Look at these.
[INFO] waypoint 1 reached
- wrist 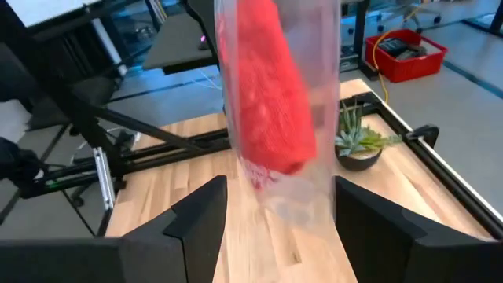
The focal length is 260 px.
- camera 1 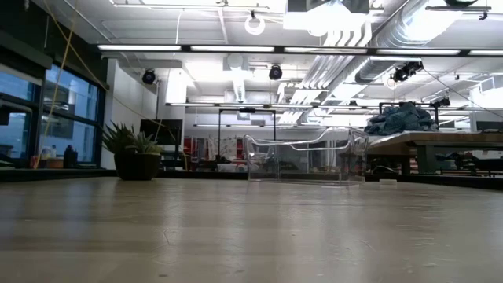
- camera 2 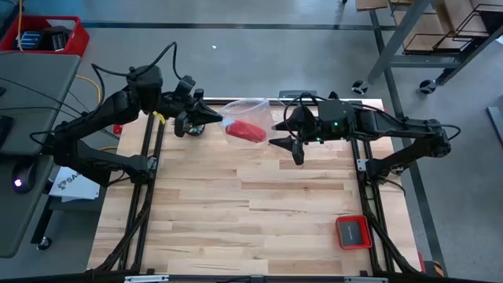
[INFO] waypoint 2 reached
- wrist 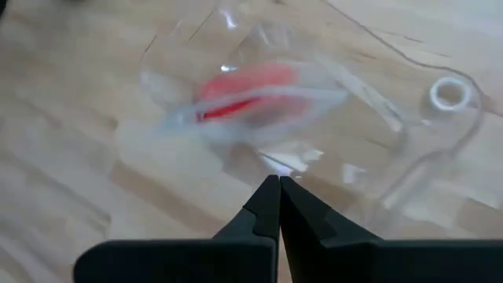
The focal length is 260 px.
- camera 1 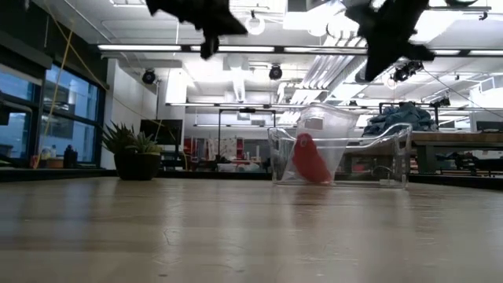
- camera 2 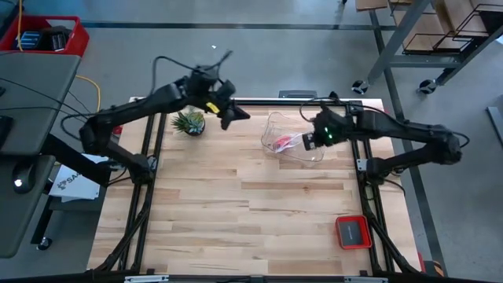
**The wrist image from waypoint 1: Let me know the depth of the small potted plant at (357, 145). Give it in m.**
0.53

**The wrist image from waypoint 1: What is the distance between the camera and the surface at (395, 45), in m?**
2.43

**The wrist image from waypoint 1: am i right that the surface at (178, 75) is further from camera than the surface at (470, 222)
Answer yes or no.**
Yes.

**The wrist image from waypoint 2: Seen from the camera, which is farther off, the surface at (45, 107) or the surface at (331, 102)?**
surface at (45, 107)

